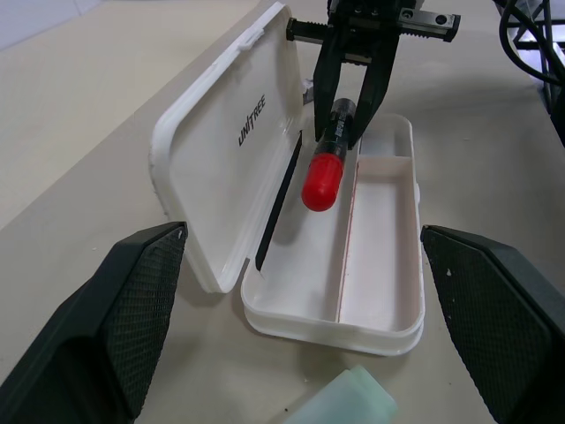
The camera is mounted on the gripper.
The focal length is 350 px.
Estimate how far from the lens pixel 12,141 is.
Close to 34.3 cm.
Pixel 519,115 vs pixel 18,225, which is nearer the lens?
Pixel 18,225 is nearer.
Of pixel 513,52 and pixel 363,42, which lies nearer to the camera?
Pixel 363,42, I think.
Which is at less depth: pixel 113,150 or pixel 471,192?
Pixel 471,192 is in front.
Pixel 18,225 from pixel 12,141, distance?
About 14.7 cm.
